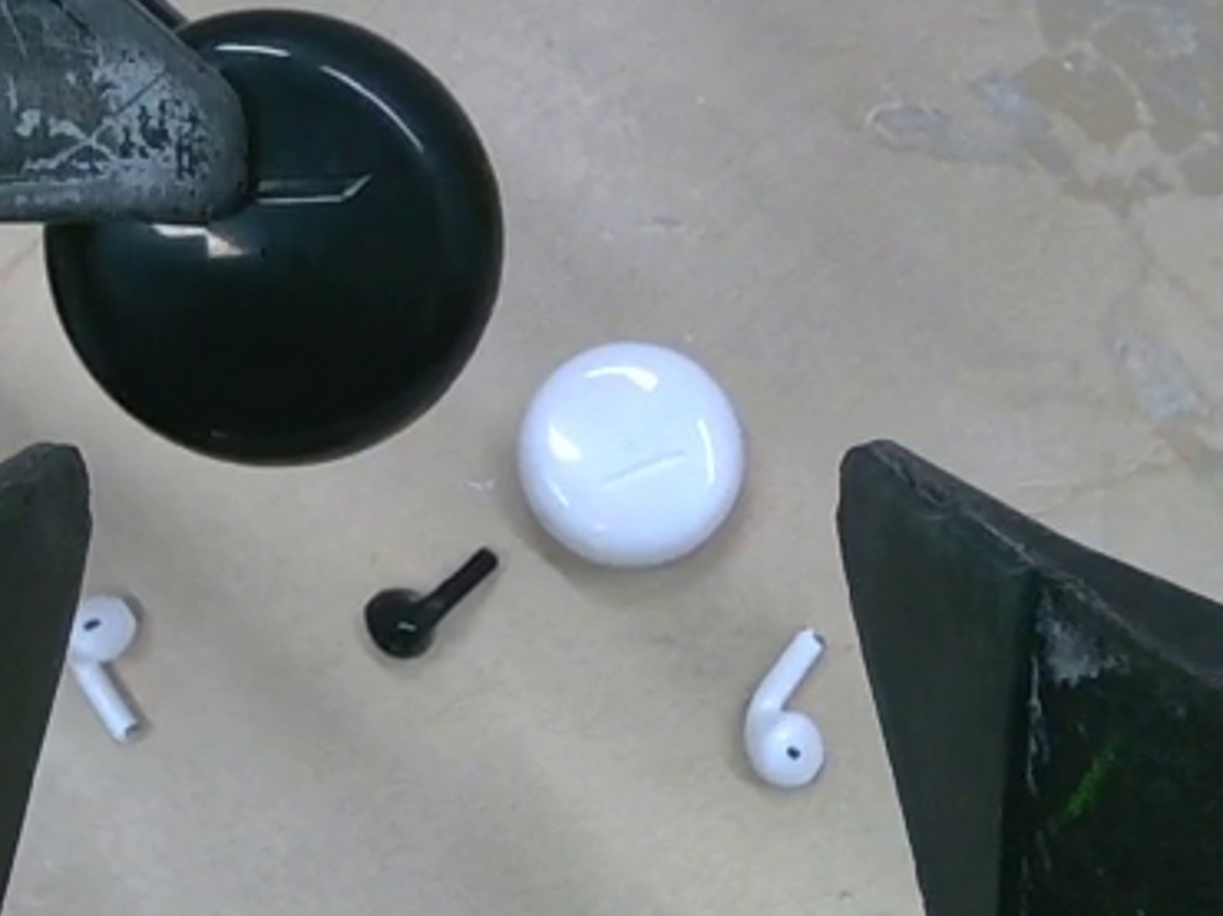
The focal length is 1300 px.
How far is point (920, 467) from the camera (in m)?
0.13
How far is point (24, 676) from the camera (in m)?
0.13
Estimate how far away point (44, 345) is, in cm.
32.4
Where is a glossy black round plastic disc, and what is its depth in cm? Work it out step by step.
Location: (285, 332)
Endpoints: (164, 436), (414, 63)
Size in the image = sqrt((414 - 164)^2 + (436 - 63)^2) = 449 px
Actual size ≈ 4.7 cm
Depth = focal length * actual size / size in the image = 1300 * 4.7 / 449 = 13.6 cm
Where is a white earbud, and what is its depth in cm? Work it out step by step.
Location: (785, 745)
Endpoints: (782, 657), (786, 789)
Size in the image = sqrt((786 - 782)^2 + (789 - 657)^2) = 132 px
Actual size ≈ 2.7 cm
Depth = focal length * actual size / size in the image = 1300 * 2.7 / 132 = 26.6 cm
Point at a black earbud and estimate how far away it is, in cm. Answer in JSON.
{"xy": [401, 620], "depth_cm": 28.6}
